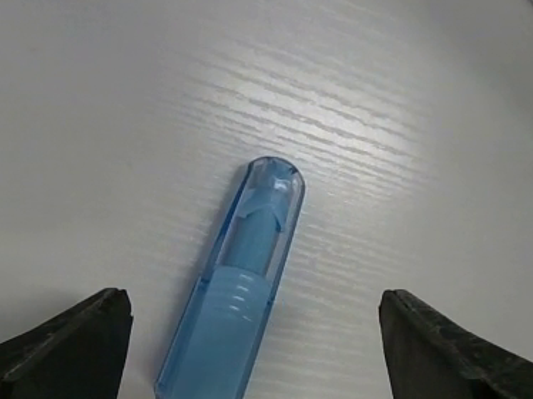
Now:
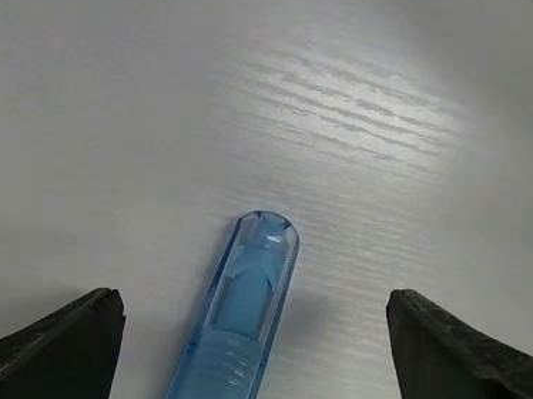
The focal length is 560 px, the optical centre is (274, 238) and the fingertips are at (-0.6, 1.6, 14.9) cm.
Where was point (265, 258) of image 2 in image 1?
[274, 199]
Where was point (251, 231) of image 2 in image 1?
[261, 175]
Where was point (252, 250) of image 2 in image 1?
[262, 192]
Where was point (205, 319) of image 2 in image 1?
[217, 257]
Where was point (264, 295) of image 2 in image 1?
[273, 235]
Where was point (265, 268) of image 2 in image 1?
[274, 209]
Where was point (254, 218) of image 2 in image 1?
[264, 163]
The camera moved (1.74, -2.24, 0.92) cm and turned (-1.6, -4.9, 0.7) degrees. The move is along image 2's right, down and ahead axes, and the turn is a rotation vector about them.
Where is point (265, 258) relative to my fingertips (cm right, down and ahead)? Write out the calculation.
In image 1: (274, 199)
Lens distortion: small
Corrected for the turn = (274, 199) rotated by (1.6, 4.9, -0.7) degrees = (321, 183)
Shift in y = 183 - 258 = -75 px
Pixels from centre = 183 - 238 = -55 px
Depth = (focal length × move down - pixels from centre × move ahead) / shift = (560 × (-2.24) - (-55) × 0.92) / (-75) = (-1254.4 - (-50.6)) / (-75) = -1203.8 / (-75) = 16.1 cm
Right of the camera = (x - centre x) × depth / focal length = (265 - 274) × 16.1 / 560 = -0.3 cm
Down from the camera = (y - centre y) × depth / focal length = (258 - 238) × 16.1 / 560 = 0.6 cm
From the fingertips = (right, down, depth) - fingertips = (-0.3, 0.6, 16.1) - (-0.6, 1.6, 14.9) = (0.3, -1.0, 1.2) cm
Would the fingertips close on that exact spot? maybe
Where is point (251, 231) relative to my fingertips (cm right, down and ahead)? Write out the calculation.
In image 1: (261, 175)
Lens distortion: small
Corrected for the turn = (261, 175) rotated by (1.6, 4.9, -0.7) degrees = (308, 159)
Shift in y = 159 - 231 = -72 px
Pixels from centre = 159 - 238 = -79 px
Depth = (focal length × move down - pixels from centre × move ahead) / shift = (560 × (-2.24) - (-79) × 0.92) / (-72) = (-1254.4 - (-72.68)) / (-72) = -1181.72 / (-72) = 16.4 cm
Right of the camera = (x - centre x) × depth / focal length = (251 - 274) × 16.4 / 560 = -0.7 cm
Down from the camera = (y - centre y) × depth / focal length = (231 - 238) × 16.4 / 560 = -0.2 cm
From the fingertips = (right, down, depth) - fingertips = (-0.7, -0.2, 16.4) - (-0.6, 1.6, 14.9) = (-0.1, -1.8, 1.5) cm
Would the fingertips close on that exact spot? no
